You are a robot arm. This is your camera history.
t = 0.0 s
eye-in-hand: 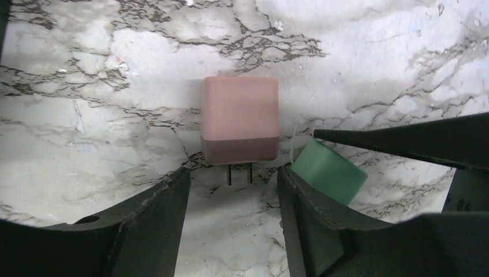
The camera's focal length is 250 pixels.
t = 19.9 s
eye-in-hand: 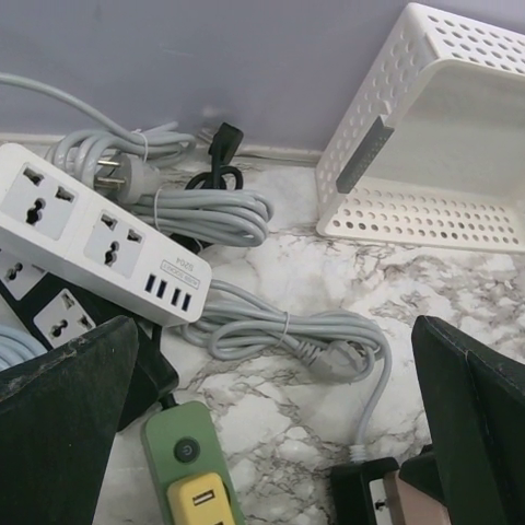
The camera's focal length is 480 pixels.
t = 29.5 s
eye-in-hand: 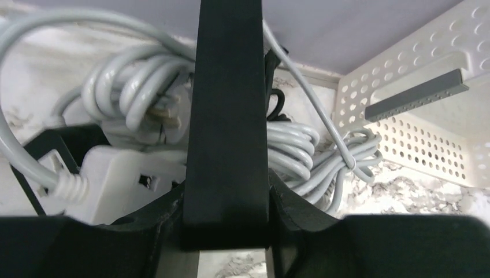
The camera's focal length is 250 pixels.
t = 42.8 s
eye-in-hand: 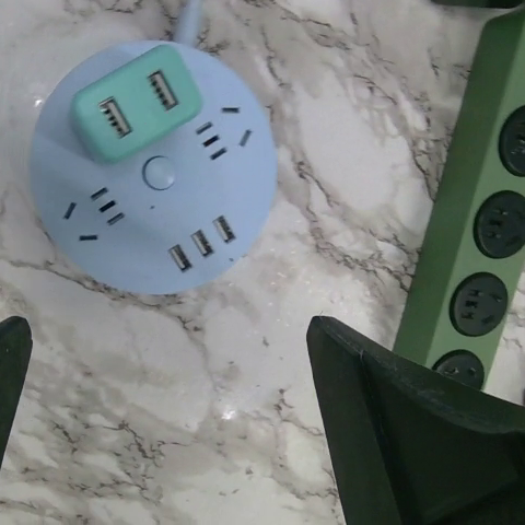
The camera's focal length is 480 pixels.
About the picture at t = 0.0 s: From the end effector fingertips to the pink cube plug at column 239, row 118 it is 3.8 cm.
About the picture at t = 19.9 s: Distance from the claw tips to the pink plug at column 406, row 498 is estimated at 24.6 cm.
